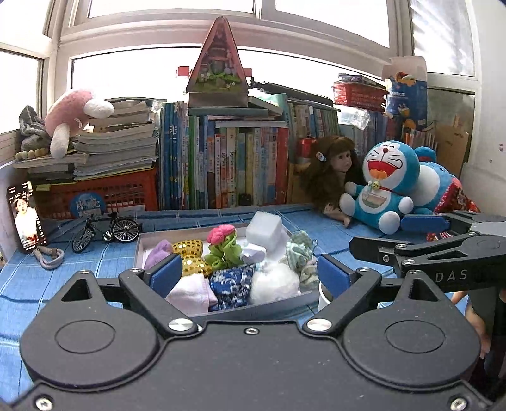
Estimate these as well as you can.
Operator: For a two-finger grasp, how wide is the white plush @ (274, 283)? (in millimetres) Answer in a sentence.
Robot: The width of the white plush @ (274, 283) is 70 millimetres.
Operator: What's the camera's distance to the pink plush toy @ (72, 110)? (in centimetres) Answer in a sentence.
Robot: Relative to the camera, the pink plush toy @ (72, 110) sits at a depth of 40.1 centimetres.
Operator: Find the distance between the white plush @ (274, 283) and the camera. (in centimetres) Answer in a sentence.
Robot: The camera is separated from the white plush @ (274, 283) by 32.5 centimetres.
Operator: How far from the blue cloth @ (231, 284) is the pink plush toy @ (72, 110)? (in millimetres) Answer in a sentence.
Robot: The actual distance between the pink plush toy @ (72, 110) and the blue cloth @ (231, 284) is close to 510 millimetres.
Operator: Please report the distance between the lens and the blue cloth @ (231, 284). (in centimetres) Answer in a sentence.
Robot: Measured from the camera, the blue cloth @ (231, 284) is 32.2 centimetres away.
